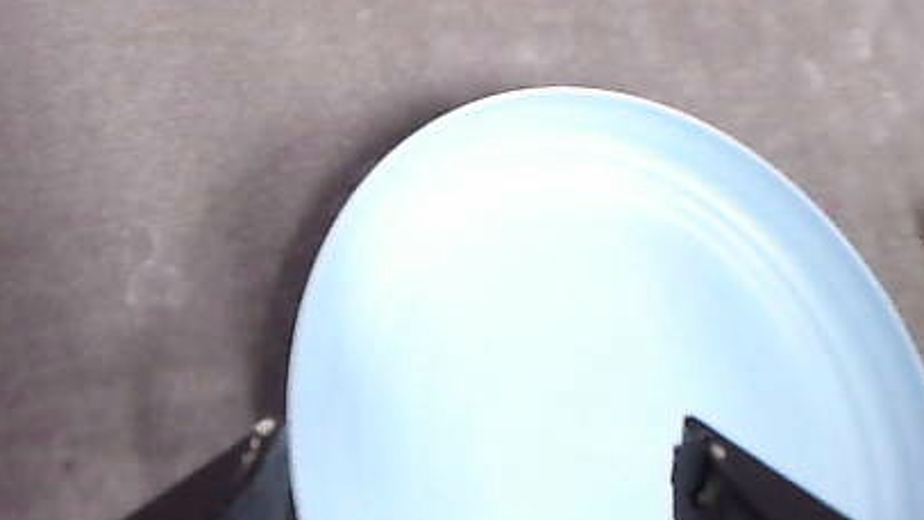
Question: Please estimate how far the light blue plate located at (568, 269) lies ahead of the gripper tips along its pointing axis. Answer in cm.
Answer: It's 17.9 centimeters.

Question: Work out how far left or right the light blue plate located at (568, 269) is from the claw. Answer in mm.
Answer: Approximately 24 millimeters right.

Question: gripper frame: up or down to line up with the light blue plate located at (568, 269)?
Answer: The gripper should go down.

